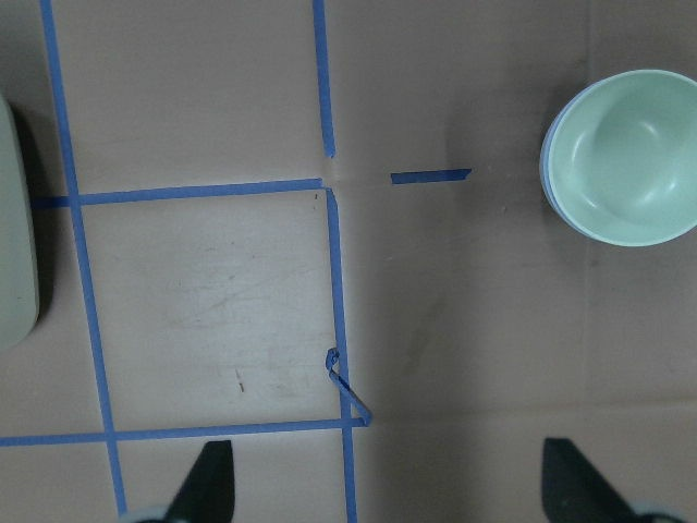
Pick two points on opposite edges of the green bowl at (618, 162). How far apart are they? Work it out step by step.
Real size ≈ 13.3 cm
Edge pixels: (618, 74), (618, 244)
Size in the image = 244 - 74 = 170 px
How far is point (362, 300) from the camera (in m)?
0.480
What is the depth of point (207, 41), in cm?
44.1
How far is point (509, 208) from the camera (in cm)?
46.7
